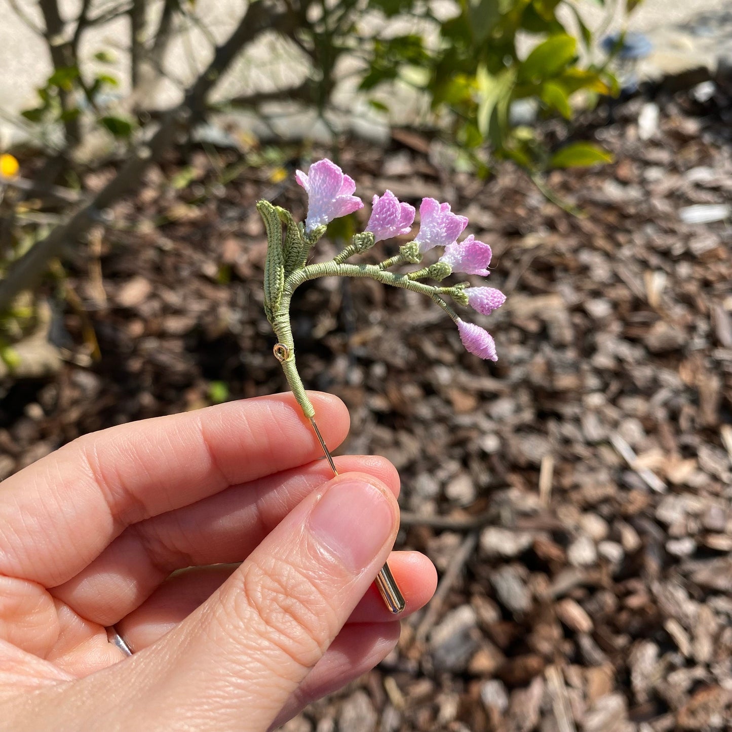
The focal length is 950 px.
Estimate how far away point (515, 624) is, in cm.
23.2
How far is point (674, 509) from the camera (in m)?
0.249
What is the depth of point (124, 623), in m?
0.192
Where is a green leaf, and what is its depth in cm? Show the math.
Position in the image: (271, 259)
Opposite edges: (267, 200), (273, 319)
Apparent size = √((273 - 267)² + (319 - 200)²) = 119 px
Real size ≈ 1.9 cm
Depth = focal length · real size / apparent size = 950 · 1.9 / 119 = 15.2 cm
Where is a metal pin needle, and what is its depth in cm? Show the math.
Position in the image: (385, 572)
Opposite edges: (310, 417), (399, 612)
Apparent size = √((399 - 310)² + (612 - 417)²) = 214 px
Real size ≈ 3.8 cm
Depth = focal length · real size / apparent size = 950 · 3.8 / 214 = 16.9 cm
